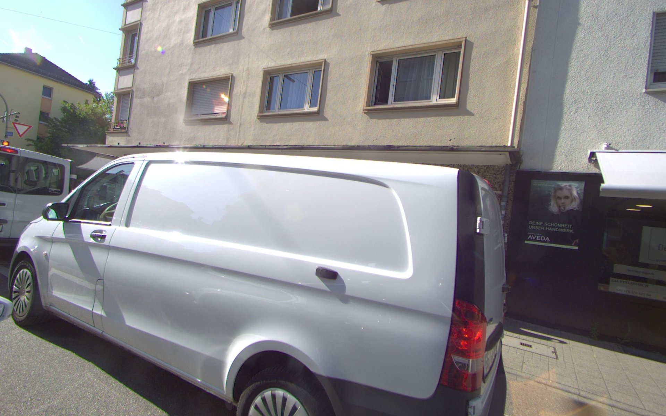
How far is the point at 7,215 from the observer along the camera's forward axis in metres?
5.74

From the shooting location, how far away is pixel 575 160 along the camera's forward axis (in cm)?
631

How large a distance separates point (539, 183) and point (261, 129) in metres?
7.55

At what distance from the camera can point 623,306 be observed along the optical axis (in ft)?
18.9

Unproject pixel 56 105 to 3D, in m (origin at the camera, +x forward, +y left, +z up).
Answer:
(38.90, 31.62, 12.19)

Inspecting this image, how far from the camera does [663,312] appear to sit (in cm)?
555

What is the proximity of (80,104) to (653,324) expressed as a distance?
52161mm

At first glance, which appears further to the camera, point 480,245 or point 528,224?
point 528,224

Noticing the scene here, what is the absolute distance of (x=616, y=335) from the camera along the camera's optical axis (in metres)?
5.81

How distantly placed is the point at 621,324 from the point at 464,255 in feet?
20.6

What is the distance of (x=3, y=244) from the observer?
5645mm

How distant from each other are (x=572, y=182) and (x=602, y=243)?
1.14 metres

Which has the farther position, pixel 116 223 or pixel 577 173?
pixel 577 173

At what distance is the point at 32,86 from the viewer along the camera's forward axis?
36.9 m

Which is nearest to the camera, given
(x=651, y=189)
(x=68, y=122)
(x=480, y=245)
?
(x=480, y=245)

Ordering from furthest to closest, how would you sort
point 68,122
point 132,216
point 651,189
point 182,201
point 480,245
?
point 68,122 > point 651,189 > point 132,216 > point 182,201 > point 480,245

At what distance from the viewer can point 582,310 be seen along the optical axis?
6.07m

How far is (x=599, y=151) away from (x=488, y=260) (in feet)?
19.9

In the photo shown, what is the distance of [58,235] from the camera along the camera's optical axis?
10.7ft

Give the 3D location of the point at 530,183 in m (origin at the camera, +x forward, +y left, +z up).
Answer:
(6.62, -3.80, 0.64)

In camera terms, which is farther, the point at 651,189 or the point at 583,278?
the point at 583,278

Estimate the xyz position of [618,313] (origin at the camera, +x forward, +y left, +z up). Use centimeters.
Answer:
(584, -485, -157)

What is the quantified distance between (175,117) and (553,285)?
12.9 meters
